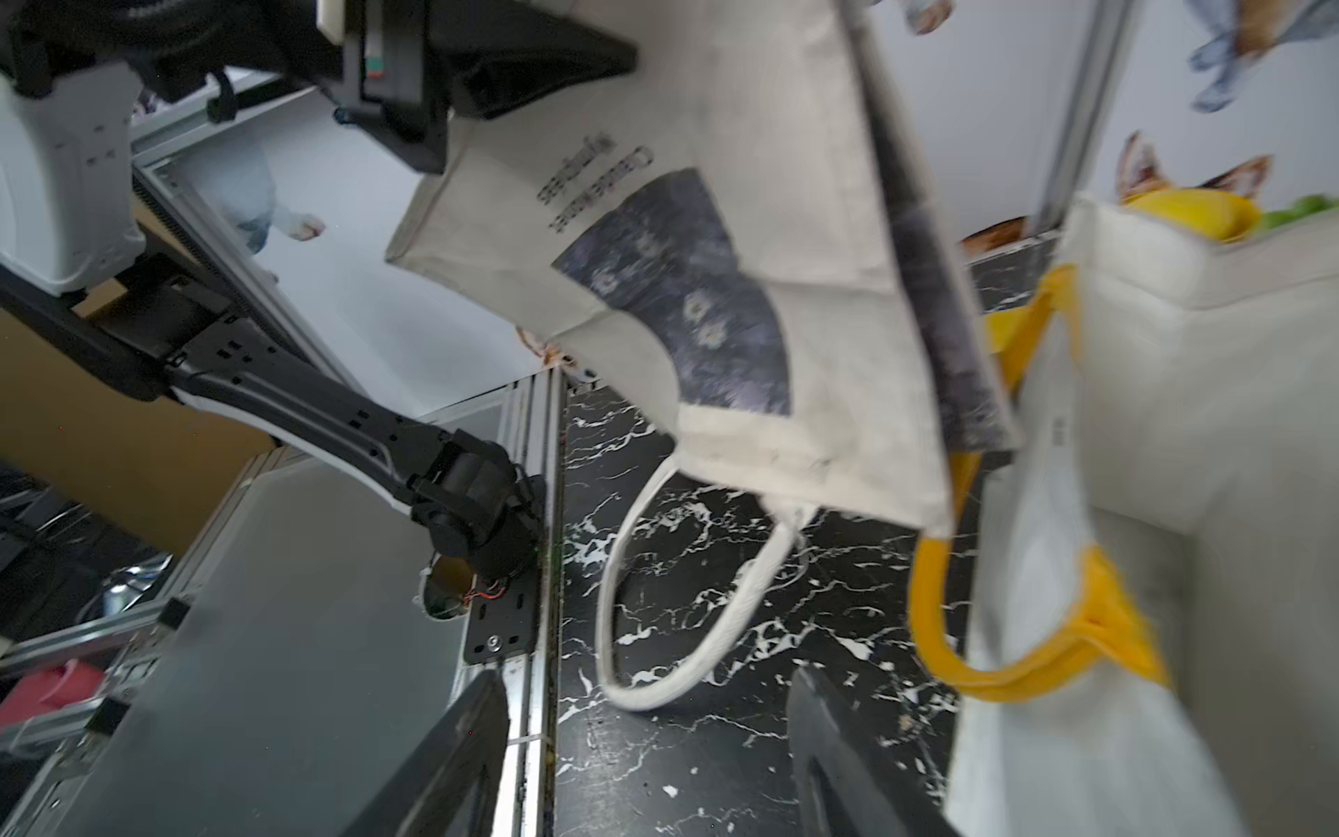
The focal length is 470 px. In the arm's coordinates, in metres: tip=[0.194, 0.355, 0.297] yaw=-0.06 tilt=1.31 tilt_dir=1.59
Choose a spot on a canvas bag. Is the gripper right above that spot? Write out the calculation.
Canvas bag: at (724, 182)
Going straight down, the gripper lands: below the picture
Gap right in the picture: about 0.034 m
Gap up in the picture: about 0.198 m
Picture right, in the arm's axes = (cos(yaw), sin(yaw)) = (cos(-0.06), sin(-0.06)) = (0.998, -0.060)
Picture up, in the arm's axes = (-sin(yaw), cos(yaw)) = (0.060, 0.998)
Move = gap right * picture right + gap up * picture up = 0.034 * (0.998, -0.060) + 0.198 * (0.060, 0.998) = (0.046, 0.196) m
Target = tip + move = (0.194, 0.355) + (0.046, 0.196) = (0.240, 0.551) m
Distance to move = sqrt(0.046^2 + 0.196^2) = 0.201 m
Lined up (within 0.02 m)? 0.201 >= 0.02, so no
